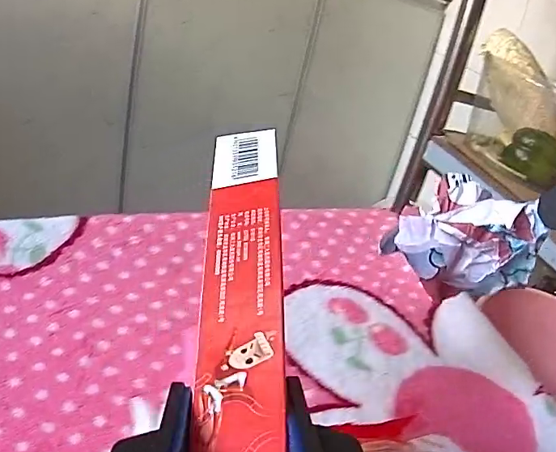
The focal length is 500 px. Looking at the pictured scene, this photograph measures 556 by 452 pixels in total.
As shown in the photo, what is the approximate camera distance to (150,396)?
0.256m

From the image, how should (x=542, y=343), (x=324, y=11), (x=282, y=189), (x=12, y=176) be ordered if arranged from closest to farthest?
(x=542, y=343) → (x=12, y=176) → (x=324, y=11) → (x=282, y=189)

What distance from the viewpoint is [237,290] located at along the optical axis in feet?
0.421

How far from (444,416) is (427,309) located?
0.110 meters

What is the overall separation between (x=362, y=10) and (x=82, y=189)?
0.772 m

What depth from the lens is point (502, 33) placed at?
65.7 centimetres

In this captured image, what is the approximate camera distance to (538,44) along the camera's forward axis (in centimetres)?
95.9

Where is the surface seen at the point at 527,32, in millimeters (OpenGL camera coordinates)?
(575, 450, -983)

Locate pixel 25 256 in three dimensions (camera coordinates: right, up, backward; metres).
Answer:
(-0.176, -0.019, -0.316)

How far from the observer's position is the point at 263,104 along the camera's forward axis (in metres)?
1.140

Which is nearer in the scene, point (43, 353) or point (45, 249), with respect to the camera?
point (43, 353)

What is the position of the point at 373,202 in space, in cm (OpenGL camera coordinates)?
(28.5, 7.3, -147.2)

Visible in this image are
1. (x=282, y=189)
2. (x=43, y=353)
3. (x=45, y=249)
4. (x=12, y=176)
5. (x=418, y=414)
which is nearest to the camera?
(x=43, y=353)

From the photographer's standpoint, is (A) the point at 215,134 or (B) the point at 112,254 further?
(A) the point at 215,134

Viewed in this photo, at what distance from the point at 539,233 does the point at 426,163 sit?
0.585 metres

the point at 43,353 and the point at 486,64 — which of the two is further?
the point at 486,64

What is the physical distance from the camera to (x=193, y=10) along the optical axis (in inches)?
37.38

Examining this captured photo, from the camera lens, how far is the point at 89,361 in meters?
0.264

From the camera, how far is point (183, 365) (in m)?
0.282

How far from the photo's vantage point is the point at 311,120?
47.97 inches

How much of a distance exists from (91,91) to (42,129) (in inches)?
5.12

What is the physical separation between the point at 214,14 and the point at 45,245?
790 mm

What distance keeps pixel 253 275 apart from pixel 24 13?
0.923m
